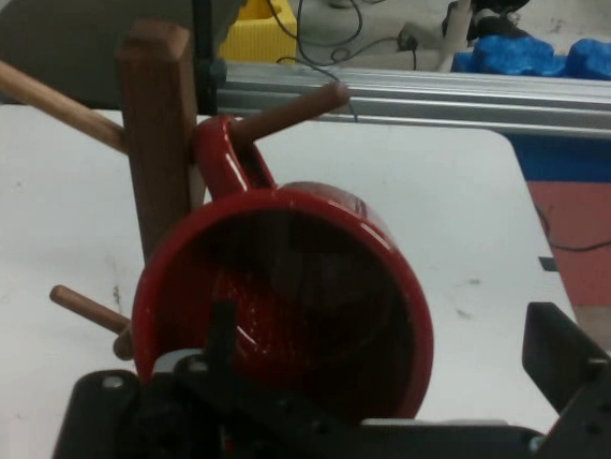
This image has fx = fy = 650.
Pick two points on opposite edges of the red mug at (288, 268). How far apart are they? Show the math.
Real size ≈ 8.3 cm
Endpoints: (162, 243), (423, 295)
Size in pixels = √((423 - 162)² + (295 - 243)²) = 266 px
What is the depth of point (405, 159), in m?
0.69
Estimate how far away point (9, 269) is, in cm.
56.3
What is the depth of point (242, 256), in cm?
25.8
